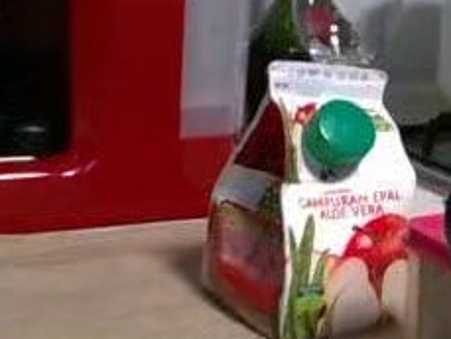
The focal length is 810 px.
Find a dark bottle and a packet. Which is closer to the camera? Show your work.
Dark bottle: at (272, 42), depth ≈ 64.0 cm
Packet: at (318, 184), depth ≈ 34.5 cm
Depths: 34.5 < 64.0
Closer: packet
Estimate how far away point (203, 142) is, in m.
0.50
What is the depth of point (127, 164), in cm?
47.8
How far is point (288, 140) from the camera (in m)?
0.34
